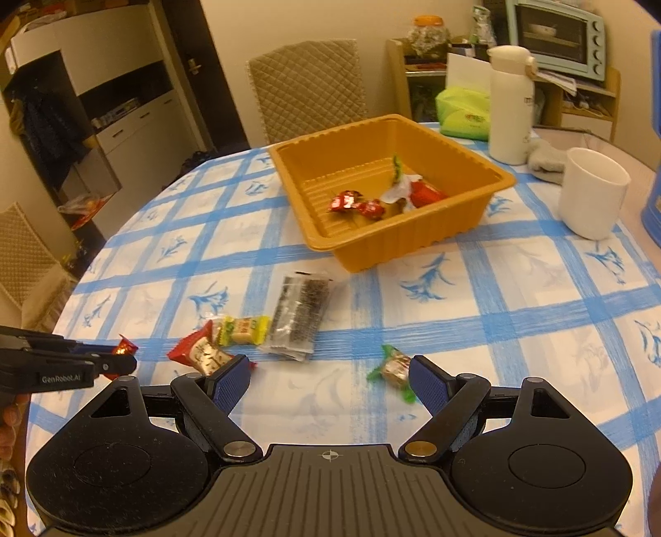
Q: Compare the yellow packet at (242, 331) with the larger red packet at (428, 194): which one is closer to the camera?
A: yellow packet
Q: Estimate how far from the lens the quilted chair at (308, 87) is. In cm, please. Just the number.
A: 102.6
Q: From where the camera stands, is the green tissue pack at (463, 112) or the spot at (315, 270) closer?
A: spot at (315, 270)
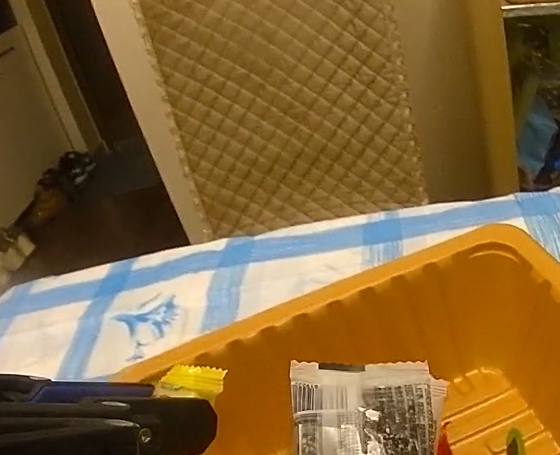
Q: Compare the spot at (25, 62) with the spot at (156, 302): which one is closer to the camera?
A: spot at (156, 302)
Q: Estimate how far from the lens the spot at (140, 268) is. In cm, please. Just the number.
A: 48.8
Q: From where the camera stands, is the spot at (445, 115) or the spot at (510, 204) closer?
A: spot at (510, 204)
